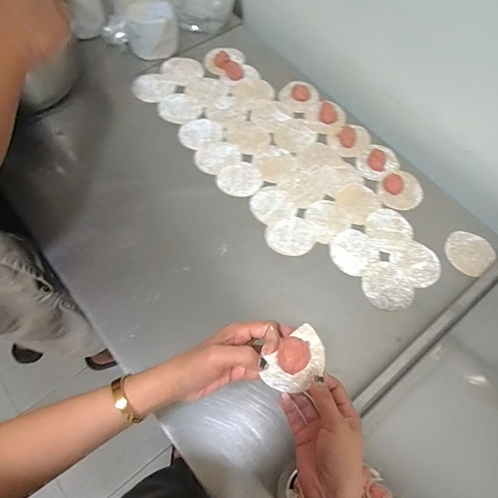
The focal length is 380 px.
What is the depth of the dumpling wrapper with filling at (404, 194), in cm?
66.5
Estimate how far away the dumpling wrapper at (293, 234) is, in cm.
62.4
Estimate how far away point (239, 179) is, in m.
0.671
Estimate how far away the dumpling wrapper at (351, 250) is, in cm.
61.7
